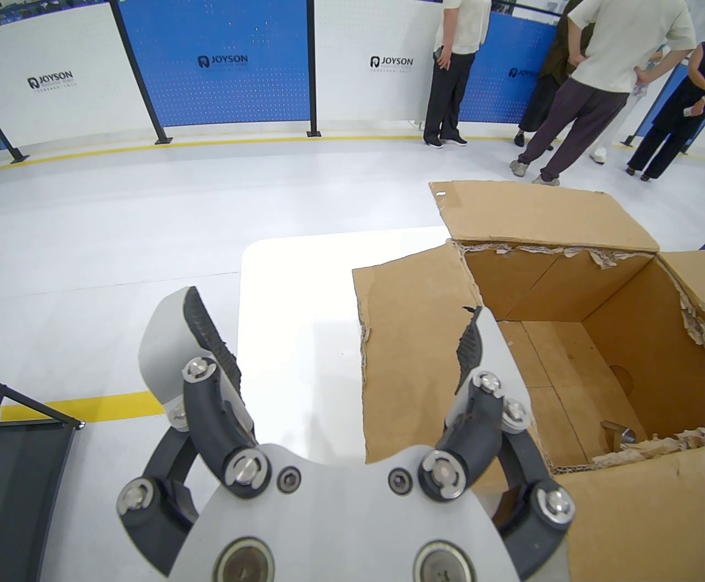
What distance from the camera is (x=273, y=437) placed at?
0.991 feet

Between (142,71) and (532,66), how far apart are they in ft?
12.127

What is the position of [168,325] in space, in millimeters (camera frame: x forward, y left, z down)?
(86, 57, 10)

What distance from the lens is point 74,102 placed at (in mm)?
2075

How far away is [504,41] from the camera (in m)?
2.258

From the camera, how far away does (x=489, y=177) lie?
2.304m

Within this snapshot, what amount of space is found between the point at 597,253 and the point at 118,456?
53.71 inches

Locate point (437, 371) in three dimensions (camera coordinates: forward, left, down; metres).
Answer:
(0.211, -0.077, 0.062)

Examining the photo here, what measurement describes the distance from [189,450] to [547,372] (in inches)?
18.06

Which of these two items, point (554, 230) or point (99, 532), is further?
point (99, 532)

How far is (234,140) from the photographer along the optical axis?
250.4 centimetres

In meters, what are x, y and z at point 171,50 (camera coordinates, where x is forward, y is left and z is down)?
(2.007, 1.415, -2.027)

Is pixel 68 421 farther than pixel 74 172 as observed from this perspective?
No

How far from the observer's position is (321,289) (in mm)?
451

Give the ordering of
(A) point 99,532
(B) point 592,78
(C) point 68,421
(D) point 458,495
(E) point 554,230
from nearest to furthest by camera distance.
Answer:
(D) point 458,495 < (E) point 554,230 < (A) point 99,532 < (C) point 68,421 < (B) point 592,78

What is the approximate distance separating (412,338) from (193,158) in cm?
272.1

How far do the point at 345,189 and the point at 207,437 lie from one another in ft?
7.012

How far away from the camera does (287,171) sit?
216.5 cm

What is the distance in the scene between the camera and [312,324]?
1.325 feet

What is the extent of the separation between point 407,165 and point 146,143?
248.2 centimetres

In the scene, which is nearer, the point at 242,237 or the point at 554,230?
the point at 554,230

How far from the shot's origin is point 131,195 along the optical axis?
1.840 m

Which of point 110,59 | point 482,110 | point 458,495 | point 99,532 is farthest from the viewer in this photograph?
point 482,110
